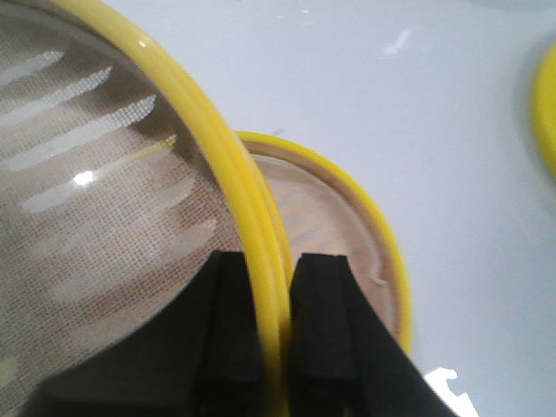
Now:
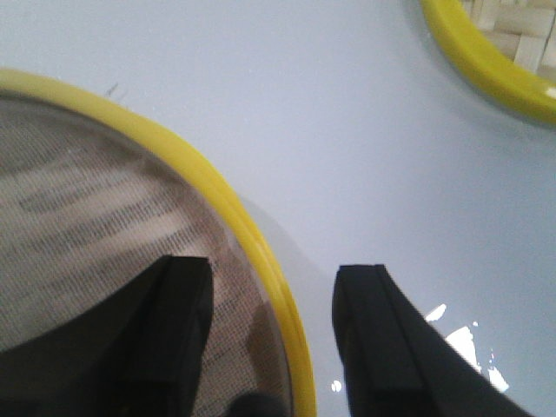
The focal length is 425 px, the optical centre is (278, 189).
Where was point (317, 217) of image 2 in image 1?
[440, 273]
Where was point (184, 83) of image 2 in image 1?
[346, 142]
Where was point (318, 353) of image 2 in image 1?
hidden
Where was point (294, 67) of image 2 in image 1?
[434, 147]
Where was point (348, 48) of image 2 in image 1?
[479, 141]
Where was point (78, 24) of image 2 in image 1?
[271, 78]
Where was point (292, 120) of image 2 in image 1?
[428, 189]
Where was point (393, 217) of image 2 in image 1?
[501, 286]
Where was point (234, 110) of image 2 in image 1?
[383, 171]
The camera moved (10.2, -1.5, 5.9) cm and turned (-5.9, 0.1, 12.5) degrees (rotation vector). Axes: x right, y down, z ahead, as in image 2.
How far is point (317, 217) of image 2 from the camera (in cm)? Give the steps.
Match in image 1: (440, 273)
Lens distortion: small
Corrected for the turn = (440, 273) rotated by (5.9, -0.1, -12.5) degrees = (447, 192)
Disparity in x = 447 - 317 = 130 px
Pixels from centre = 447 - 278 = 169 px
Depth = (focal length · move right - pixels from centre · move ahead) / disparity = (425 · 10.2 - 169 · 5.9) / 130 = (4335 - 997.1) / 130 = 3337.9 / 130 = 25.7 cm
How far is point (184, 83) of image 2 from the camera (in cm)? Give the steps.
Match in image 1: (346, 142)
Lens distortion: small
Corrected for the turn = (346, 142) rotated by (5.9, -0.1, -12.5) degrees = (330, 83)
Disparity in x = 330 - 184 = 146 px
Pixels from centre = 330 - 278 = 52 px
Depth = (focal length · move right - pixels from centre · move ahead) / disparity = (425 · 10.2 - 52 · 5.9) / 146 = (4335 - 306.8) / 146 = 4028.2 / 146 = 27.6 cm
